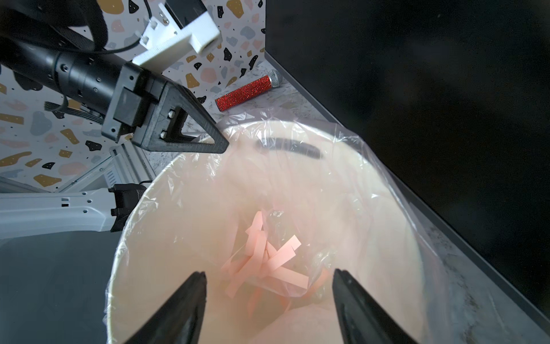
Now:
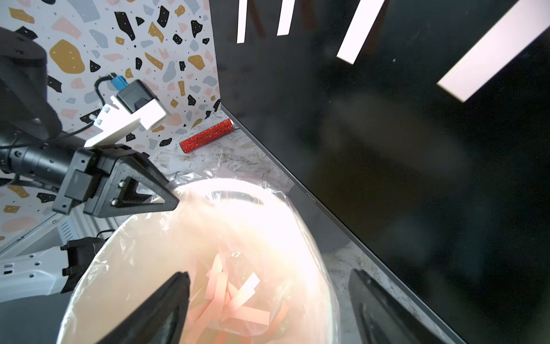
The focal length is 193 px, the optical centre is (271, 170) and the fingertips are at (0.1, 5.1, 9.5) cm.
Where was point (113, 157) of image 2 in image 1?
[162, 80]
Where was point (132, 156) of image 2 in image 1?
[179, 86]
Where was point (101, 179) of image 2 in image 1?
[149, 105]
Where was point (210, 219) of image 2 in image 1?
[255, 172]
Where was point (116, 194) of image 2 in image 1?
[165, 125]
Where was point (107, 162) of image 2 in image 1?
[156, 85]
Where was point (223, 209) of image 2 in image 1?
[273, 160]
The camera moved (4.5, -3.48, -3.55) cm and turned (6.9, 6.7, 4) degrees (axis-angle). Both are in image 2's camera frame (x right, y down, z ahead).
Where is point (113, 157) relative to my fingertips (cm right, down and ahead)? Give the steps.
Same point in image 1: (162, 80)
Lens distortion: small, but non-square pixels can throw off triangulation
Depth by eye ≈ 20.9 cm
Right of the camera = (x − centre x) × depth / focal length = (113 − 271) × 20.9 / 193 = -17.1 cm
Down from the camera = (y − centre y) × depth / focal length = (157 − 170) × 20.9 / 193 = -1.4 cm
Offset = (right, down, depth) − fingertips = (-17.1, -1.4, 20.9) − (0.1, 5.1, 9.5) = (-17.2, -6.5, 11.4) cm
If I closed now, would that point be between the fingertips? no
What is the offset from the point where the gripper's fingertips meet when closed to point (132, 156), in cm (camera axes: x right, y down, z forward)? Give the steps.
Same point in image 1: (179, 86)
Lens distortion: small, but non-square pixels can throw off triangulation
Depth by eye ≈ 23.1 cm
Right of the camera = (x − centre x) × depth / focal length = (132 − 271) × 23.1 / 193 = -16.6 cm
Down from the camera = (y − centre y) × depth / focal length = (156 − 170) × 23.1 / 193 = -1.7 cm
Offset = (right, down, depth) − fingertips = (-16.6, -1.7, 23.1) − (0.1, 5.1, 9.5) = (-16.7, -6.8, 13.6) cm
If I closed now, would that point be between the fingertips? no
